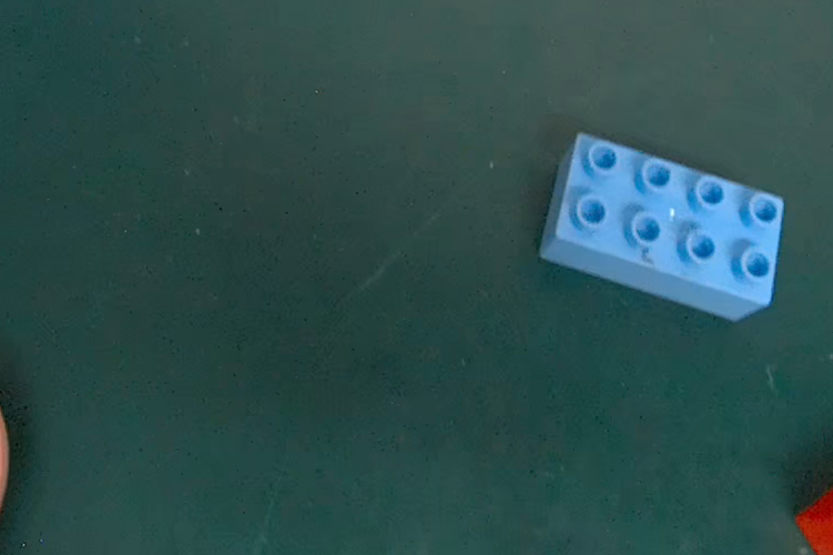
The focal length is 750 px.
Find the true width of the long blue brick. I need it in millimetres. 36
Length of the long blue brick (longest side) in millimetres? 64
